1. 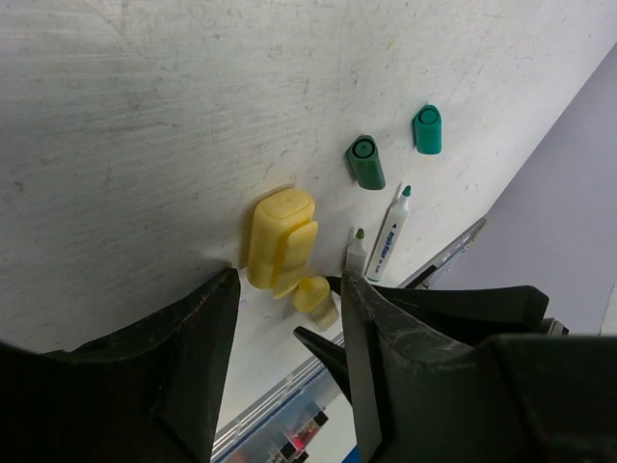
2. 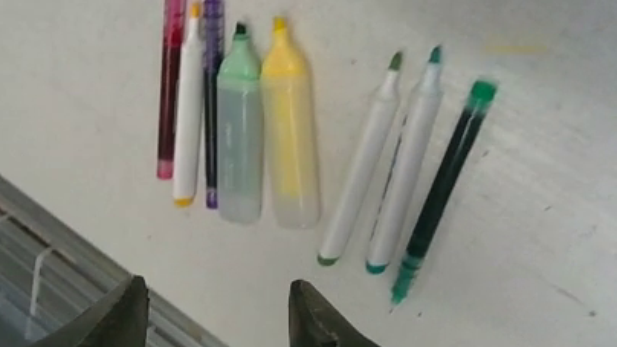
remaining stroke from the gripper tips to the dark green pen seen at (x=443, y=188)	101 millimetres
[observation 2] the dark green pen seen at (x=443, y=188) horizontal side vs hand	Right
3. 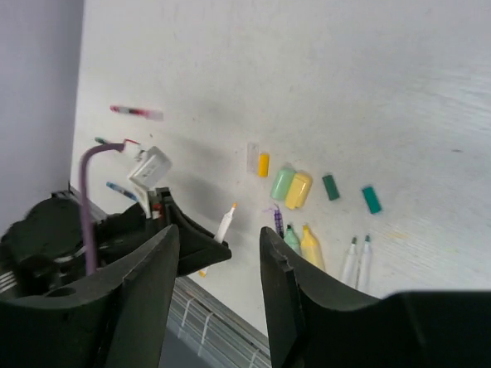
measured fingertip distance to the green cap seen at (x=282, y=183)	276 millimetres
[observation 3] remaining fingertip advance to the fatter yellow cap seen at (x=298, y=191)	182 millimetres
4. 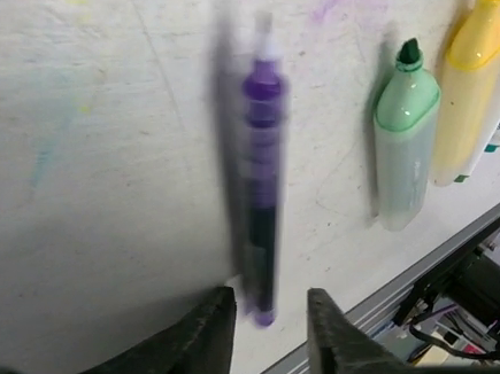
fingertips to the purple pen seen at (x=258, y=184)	46 millimetres
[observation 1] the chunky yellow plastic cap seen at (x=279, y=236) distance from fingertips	26 millimetres
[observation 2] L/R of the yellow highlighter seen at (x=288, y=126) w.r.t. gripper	Right
